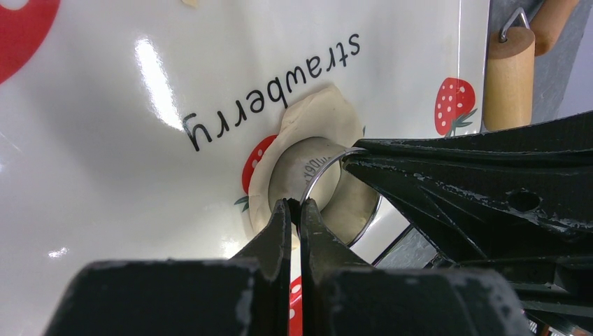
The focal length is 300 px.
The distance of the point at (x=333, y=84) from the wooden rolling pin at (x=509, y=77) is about 0.172 metres.
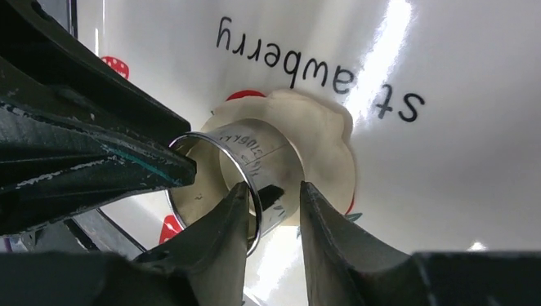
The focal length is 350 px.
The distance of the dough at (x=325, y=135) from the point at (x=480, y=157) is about 0.060 metres.
